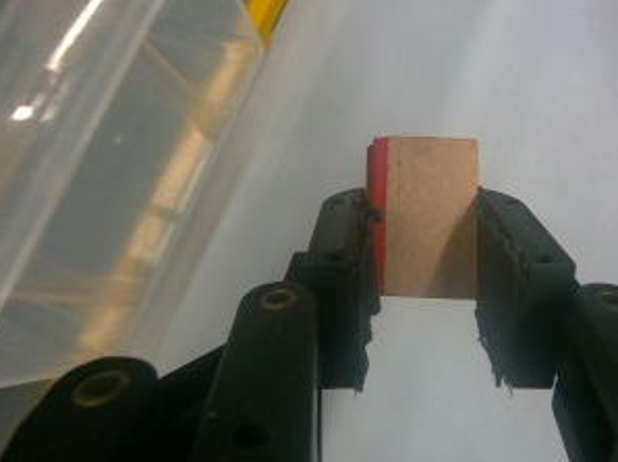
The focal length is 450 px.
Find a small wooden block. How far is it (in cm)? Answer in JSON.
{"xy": [428, 166], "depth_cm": 8.6}
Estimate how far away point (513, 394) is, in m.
0.233
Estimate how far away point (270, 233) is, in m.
0.264
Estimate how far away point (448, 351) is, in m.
0.240
